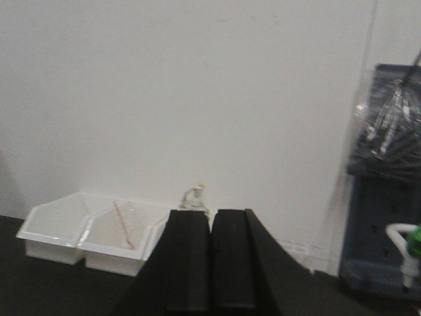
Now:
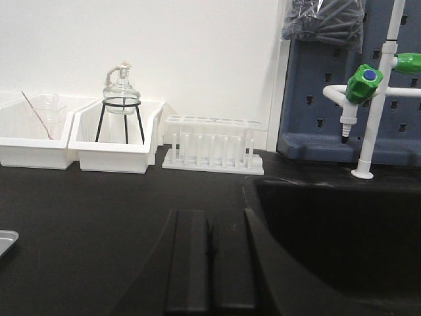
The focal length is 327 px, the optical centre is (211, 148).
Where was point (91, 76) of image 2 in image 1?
[170, 187]
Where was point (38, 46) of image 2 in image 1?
[132, 161]
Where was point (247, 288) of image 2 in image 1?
on the gripper
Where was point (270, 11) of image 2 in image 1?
[334, 144]
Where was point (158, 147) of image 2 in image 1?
hidden
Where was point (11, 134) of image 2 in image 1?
[100, 238]
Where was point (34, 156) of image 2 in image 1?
[115, 263]
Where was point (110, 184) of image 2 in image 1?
hidden
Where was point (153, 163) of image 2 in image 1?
hidden
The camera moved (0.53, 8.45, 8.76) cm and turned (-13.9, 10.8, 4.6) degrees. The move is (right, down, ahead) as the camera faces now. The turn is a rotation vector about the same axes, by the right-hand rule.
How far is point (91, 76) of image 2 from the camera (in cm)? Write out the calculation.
Match in image 1: (170, 187)
Lens distortion: small
Corrected for the turn = (170, 187) rotated by (13.9, -10.8, -4.6) degrees = (105, 113)
Disparity in y = 113 − 76 = 37 px
Pixels from centre = 113 − 148 = -35 px
Depth = (focal length × move down − pixels from centre × move ahead) ÷ disparity = (327 × 8.45 − (-35) × 8.76) ÷ 37 = (2763.15 − (-306.6)) ÷ 37 = 3069.75 ÷ 37 = 83.0 cm
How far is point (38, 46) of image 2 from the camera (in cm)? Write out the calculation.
Match in image 1: (132, 161)
Lens distortion: small
Corrected for the turn = (132, 161) rotated by (13.9, -10.8, -4.6) degrees = (58, 88)
Disparity in y = 88 − 46 = 42 px
Pixels from centre = 88 − 148 = -60 px
Depth = (focal length × move down − pixels from centre × move ahead) ÷ disparity = (327 × 8.45 − (-60) × 8.76) ÷ 42 = (2763.15 − (-525.6)) ÷ 42 = 3288.75 ÷ 42 = 78.3 cm
